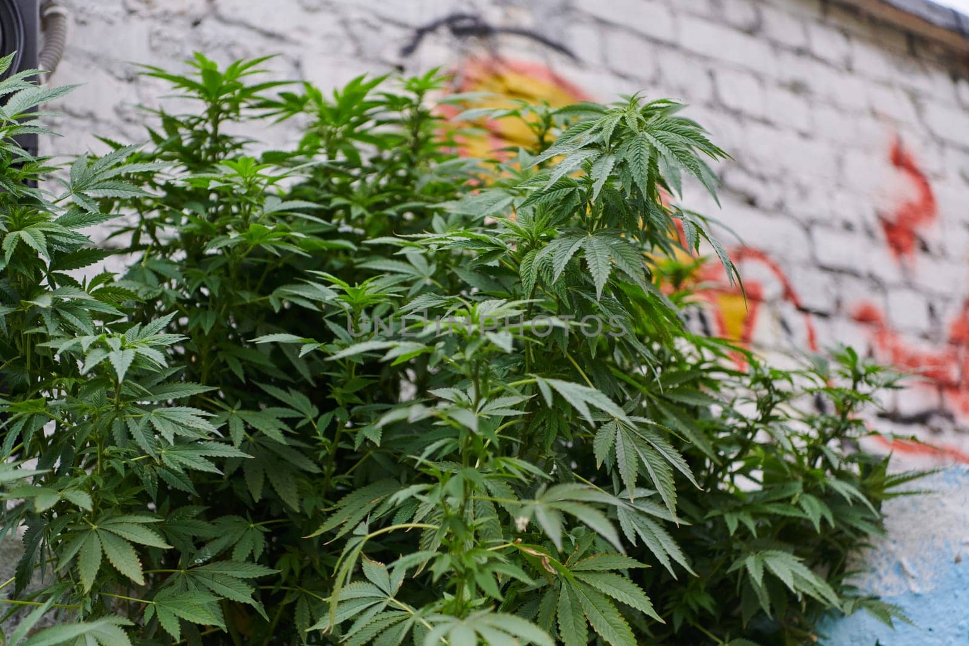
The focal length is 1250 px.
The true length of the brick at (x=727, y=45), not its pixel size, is 0.2 meters.
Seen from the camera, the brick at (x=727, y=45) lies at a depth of 2.8 meters.
